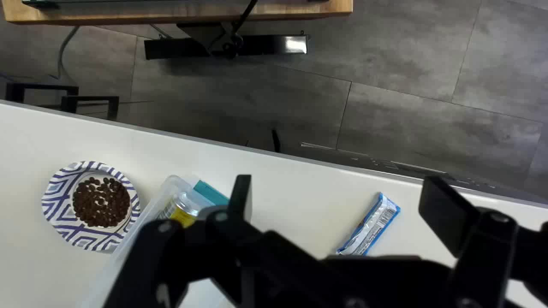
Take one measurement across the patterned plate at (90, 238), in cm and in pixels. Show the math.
Actual size ≈ 14.6 cm
Edges: (64, 239), (115, 169)
Size in pixels = √((115 - 64)² + (239 - 169)²) = 87 px
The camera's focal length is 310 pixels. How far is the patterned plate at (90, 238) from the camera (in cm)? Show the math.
Depth = focal length · actual size / size in pixels = 310 · 14.6 / 87 = 52.0 cm
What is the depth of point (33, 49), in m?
1.327
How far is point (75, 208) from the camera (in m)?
0.533
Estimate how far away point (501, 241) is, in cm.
9.7
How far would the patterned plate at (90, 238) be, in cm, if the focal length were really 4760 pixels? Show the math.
Depth = focal length · actual size / size in pixels = 4760 · 14.6 / 87 = 798.8 cm
